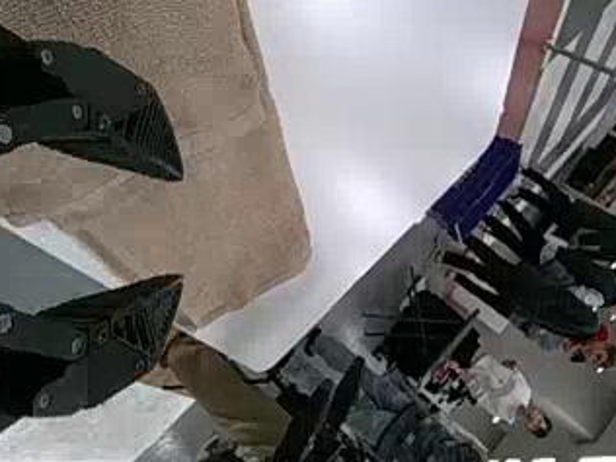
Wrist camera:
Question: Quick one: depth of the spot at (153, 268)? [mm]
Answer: 350 mm

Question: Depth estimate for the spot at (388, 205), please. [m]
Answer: 0.613 m

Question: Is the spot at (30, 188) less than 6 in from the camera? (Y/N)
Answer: N

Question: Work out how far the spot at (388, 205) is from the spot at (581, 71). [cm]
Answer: 444.7 cm

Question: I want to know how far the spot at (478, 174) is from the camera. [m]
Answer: 2.061 m

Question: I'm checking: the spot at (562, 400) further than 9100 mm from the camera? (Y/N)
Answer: N

